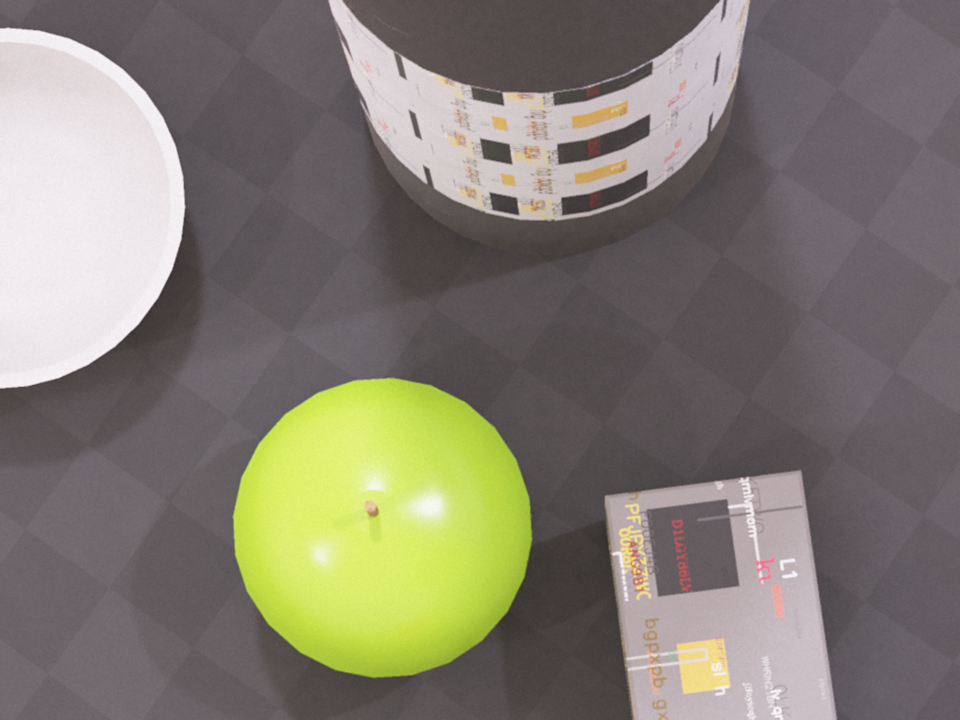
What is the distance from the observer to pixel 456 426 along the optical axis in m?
0.710

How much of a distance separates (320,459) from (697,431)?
0.100 metres

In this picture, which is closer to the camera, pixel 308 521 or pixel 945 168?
pixel 308 521

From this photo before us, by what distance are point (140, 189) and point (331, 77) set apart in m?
0.053

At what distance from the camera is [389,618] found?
27.57 inches

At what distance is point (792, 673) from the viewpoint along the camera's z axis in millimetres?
704

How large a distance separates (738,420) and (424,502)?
0.094 metres

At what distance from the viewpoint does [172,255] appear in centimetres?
74.0

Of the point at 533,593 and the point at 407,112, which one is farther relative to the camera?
the point at 533,593

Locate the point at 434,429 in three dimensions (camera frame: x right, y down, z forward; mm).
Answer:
(-10, 15, 706)

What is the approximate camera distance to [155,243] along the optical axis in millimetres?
753

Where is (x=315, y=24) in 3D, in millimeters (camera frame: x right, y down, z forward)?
(-39, -79, 777)

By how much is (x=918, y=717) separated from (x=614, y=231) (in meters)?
0.129

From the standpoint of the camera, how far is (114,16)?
0.779 metres

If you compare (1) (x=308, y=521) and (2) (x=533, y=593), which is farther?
(2) (x=533, y=593)

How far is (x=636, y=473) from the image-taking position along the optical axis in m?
0.757

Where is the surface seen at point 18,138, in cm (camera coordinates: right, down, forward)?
(-10.8, -5.2, 77.1)

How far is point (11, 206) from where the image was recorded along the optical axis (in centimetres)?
76.9

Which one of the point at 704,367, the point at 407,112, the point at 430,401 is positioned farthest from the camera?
the point at 704,367

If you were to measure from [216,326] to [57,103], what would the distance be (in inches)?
2.49

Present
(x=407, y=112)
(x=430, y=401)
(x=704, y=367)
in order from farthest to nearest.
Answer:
1. (x=704, y=367)
2. (x=430, y=401)
3. (x=407, y=112)

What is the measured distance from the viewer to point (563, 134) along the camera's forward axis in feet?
2.123
